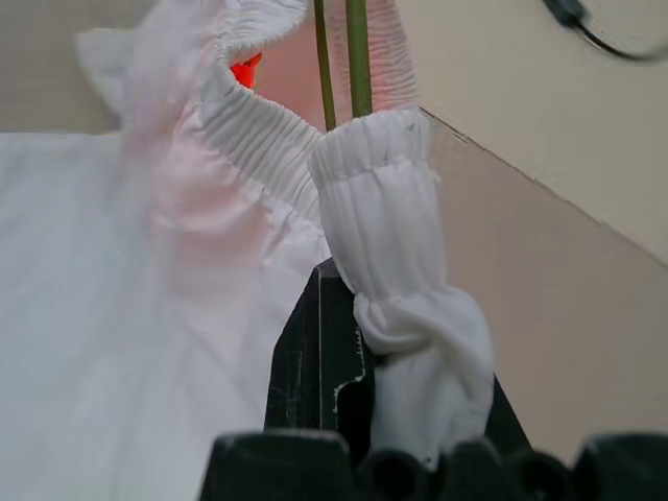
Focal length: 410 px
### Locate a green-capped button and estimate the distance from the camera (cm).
I can't see the green-capped button here.

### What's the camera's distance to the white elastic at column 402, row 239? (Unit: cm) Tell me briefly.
The range from the camera to the white elastic at column 402, row 239 is 6.3 centimeters.

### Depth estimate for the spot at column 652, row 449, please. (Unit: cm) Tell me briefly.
Along the camera's viewing axis, the spot at column 652, row 449 is 4.7 centimeters out.

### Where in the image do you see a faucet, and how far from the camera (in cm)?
There isn't a faucet in this view.

